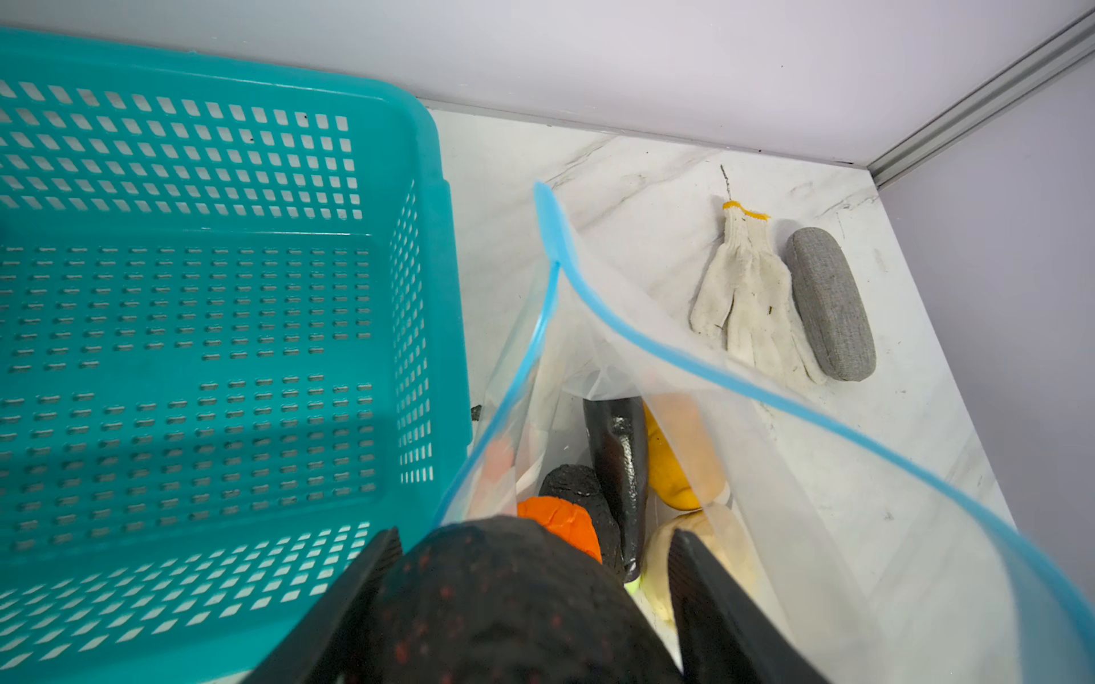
Query: Suppose someone insists the dark eggplant near (619, 462) is not closer to the camera than the white work glove near (746, 297). Are they wrong or right?
Result: Wrong.
Query: If this photo were mirrored side-to-side, on which side of centre would the white work glove near (746, 297) be: left or right?
Result: Left.
Query: Want the grey case near (829, 302) farther from the image centre? Push it from which side, left or right?
Result: Left.
